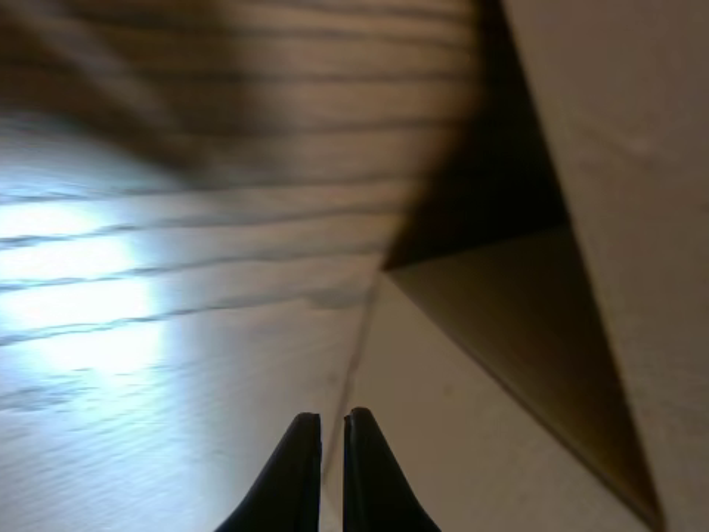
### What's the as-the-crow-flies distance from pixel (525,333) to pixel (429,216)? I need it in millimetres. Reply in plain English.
About 47 mm, straight-line.

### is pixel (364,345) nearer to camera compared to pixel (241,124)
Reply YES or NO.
NO.

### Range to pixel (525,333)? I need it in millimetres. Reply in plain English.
About 140 mm from the camera.

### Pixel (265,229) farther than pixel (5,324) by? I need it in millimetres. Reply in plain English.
Something like 26 mm.

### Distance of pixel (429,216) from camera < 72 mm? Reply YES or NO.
NO.

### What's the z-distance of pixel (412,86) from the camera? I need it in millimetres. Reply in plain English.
Looks like 124 mm.

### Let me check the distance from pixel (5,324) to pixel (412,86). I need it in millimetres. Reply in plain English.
approx 109 mm

